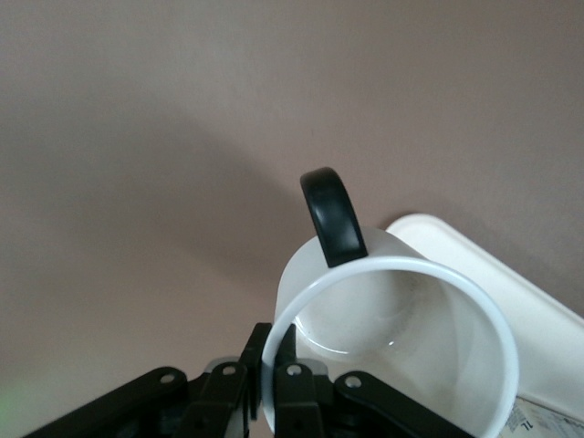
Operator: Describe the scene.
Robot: A white mug with a black handle is seen at an angle, with black gripper jaws at its rim. Beside it is a long white object with a rounded end, and a bit of printed material shows in the lower right corner. The background is a plain, pinkish-beige surface with soft shadows.
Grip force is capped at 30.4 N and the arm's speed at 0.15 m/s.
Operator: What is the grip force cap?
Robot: 30.4 N
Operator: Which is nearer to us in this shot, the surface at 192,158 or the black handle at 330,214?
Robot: the black handle at 330,214
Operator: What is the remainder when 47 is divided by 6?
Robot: 5
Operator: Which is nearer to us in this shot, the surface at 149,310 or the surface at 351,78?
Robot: the surface at 351,78
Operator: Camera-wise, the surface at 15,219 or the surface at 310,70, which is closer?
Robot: the surface at 310,70
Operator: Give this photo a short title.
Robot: Gripper at a Mug's Rim
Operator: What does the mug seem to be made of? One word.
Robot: Ceramic
